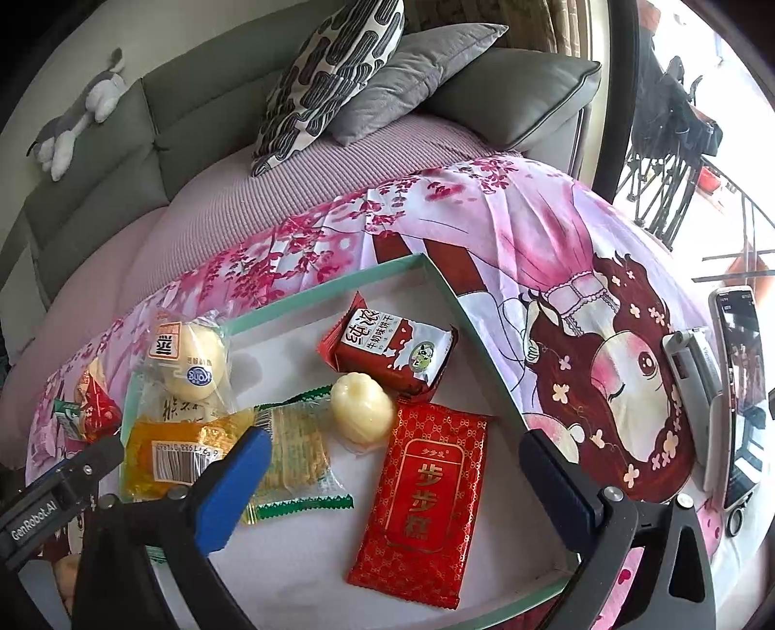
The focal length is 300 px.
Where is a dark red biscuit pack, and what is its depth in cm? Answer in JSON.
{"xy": [393, 359], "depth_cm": 17.1}
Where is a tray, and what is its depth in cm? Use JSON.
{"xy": [501, 501], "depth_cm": 13.7}
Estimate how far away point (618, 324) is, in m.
0.180
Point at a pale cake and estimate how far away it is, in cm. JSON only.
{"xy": [361, 410], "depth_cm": 14.9}
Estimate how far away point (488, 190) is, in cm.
29.5
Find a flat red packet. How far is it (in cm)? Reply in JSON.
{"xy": [422, 499], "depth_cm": 13.8}
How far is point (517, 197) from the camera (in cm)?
28.3
